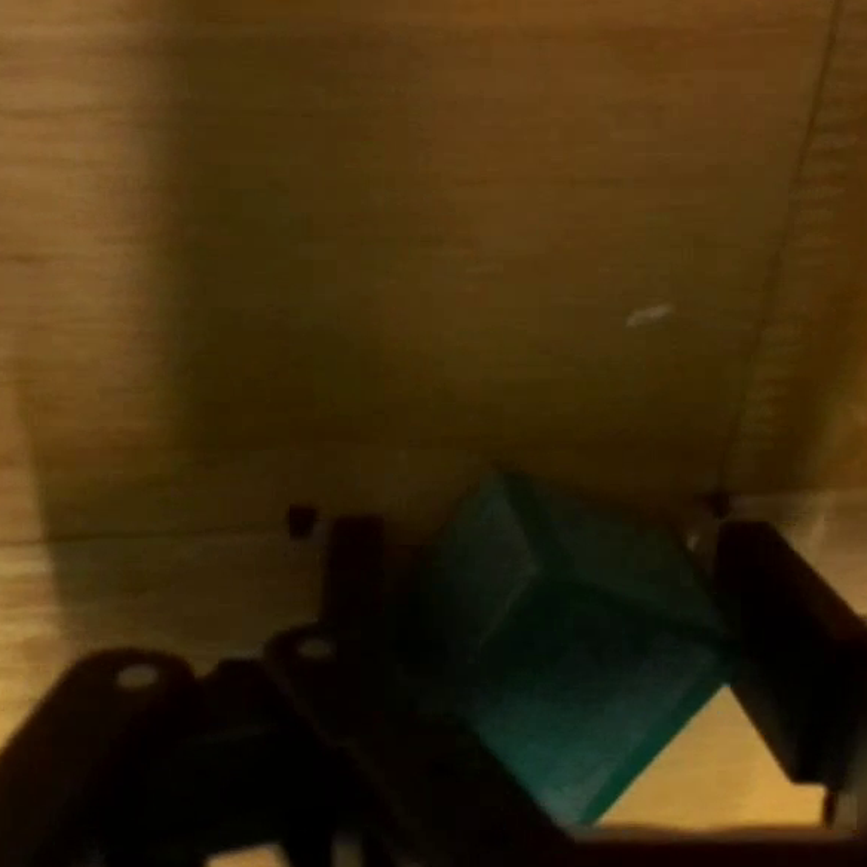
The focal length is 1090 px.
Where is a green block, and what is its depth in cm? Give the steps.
Pixel: (584, 683)
Endpoints: (443, 530), (678, 732)
Size in pixels = √((678 − 443)² + (732 − 530)²) = 310 px
Physical size ≈ 4.3 cm
Depth = focal length × physical size ÷ size in pixels = 1090 × 4.3 ÷ 310 = 15.1 cm
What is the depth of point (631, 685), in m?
0.144
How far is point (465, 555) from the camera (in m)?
0.152
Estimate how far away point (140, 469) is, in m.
0.149
